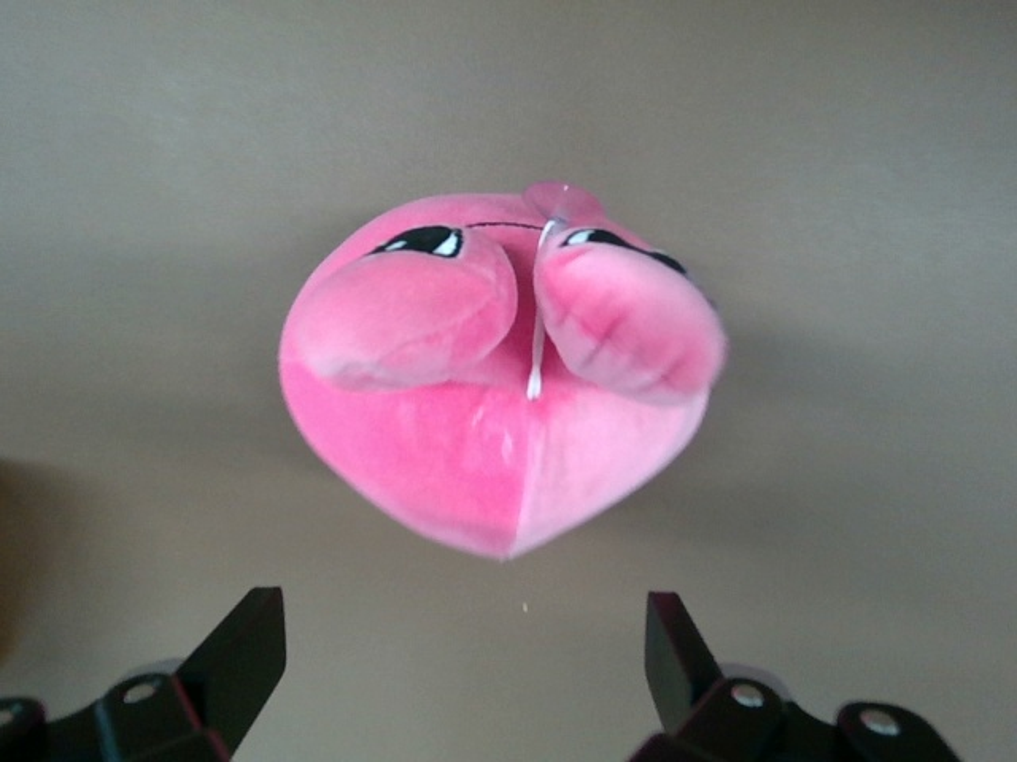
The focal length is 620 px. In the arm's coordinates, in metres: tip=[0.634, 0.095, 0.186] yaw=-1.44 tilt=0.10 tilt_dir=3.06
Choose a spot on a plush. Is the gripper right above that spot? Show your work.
Plush: at (531, 381)
Spot straight below the gripper: (483, 520)
Error right in the image ≈ 0.017 m
Error up in the image ≈ 0.053 m
Image right, in the arm's axes = (cos(yaw), sin(yaw)) = (cos(-1.44), sin(-1.44)) = (0.130, -0.991)
Image up, in the arm's axes = (-sin(yaw), cos(yaw)) = (0.991, 0.130)
Move = error right * image right + error up * image up = 0.017 * (0.130, -0.991) + 0.053 * (0.991, 0.130) = (0.055, -0.010) m
Goal = tip + move = (0.634, 0.095) + (0.055, -0.010) = (0.689, 0.085) m
Length of the move = sqrt(0.055^2 + (-0.010)^2) = 0.056 m
Lined up (within 0.02 m)? 0.056 >= 0.02, so no
